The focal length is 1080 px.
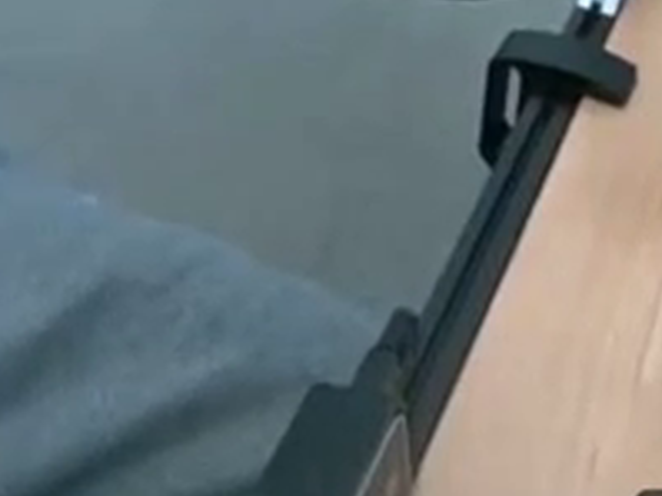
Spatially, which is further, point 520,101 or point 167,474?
point 167,474

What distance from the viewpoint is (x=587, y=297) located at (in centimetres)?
37.9

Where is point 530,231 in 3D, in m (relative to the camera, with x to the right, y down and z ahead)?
(0.075, -0.007, 0.404)

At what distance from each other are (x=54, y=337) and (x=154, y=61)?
4.534 feet

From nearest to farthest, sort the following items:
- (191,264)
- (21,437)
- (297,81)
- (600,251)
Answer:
1. (600,251)
2. (21,437)
3. (191,264)
4. (297,81)

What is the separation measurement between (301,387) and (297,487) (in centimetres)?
35.8

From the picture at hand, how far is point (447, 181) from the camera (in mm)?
1710

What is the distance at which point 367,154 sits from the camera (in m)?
1.757

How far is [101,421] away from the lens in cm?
59.4

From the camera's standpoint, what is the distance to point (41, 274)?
624mm

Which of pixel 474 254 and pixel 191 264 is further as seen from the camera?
pixel 191 264

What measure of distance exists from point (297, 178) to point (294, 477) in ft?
4.794

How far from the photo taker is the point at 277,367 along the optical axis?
2.034 feet

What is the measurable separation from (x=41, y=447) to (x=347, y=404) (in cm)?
34.3

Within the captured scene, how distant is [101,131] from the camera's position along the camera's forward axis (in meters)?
1.796

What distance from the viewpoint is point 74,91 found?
187.2cm

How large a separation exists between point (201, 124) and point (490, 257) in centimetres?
145.0

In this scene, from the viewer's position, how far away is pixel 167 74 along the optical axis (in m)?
1.903

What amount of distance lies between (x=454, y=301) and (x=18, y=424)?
29.4 centimetres

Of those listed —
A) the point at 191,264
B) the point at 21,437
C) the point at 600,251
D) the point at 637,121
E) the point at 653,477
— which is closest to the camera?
the point at 653,477

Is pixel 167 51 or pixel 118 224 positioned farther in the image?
pixel 167 51

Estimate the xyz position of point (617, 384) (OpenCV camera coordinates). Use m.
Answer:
(0.095, 0.045, 0.350)

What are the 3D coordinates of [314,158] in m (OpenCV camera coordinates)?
(-0.017, -0.137, 1.751)
